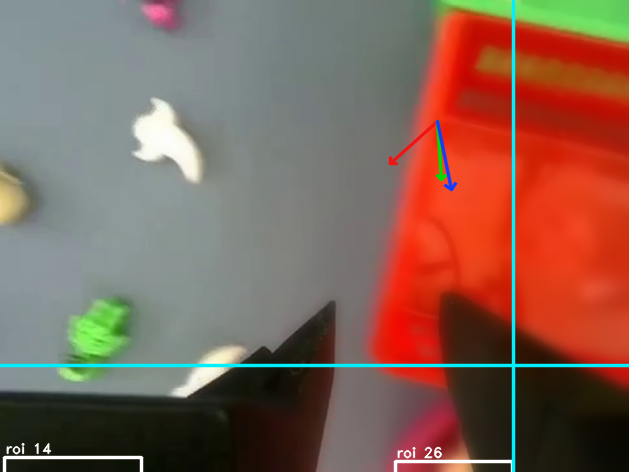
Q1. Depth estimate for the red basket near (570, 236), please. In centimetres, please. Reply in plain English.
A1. About 17.1cm from the camera.

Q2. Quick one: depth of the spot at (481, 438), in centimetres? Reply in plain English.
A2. Roughly 7.7cm from the viewpoint.

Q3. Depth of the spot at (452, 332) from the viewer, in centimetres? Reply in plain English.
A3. That's 8.9cm.

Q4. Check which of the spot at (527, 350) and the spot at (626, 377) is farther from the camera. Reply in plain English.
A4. The more distant is the spot at (626, 377).

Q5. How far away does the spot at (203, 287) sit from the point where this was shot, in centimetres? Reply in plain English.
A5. Approximately 18.3cm.

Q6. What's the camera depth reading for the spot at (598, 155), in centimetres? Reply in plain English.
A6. Looks like 17.2cm.

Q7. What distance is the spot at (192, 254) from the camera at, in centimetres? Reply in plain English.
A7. Roughly 18.4cm.

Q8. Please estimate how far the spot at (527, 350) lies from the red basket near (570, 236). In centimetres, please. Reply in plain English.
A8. Around 12.5cm, point to point.

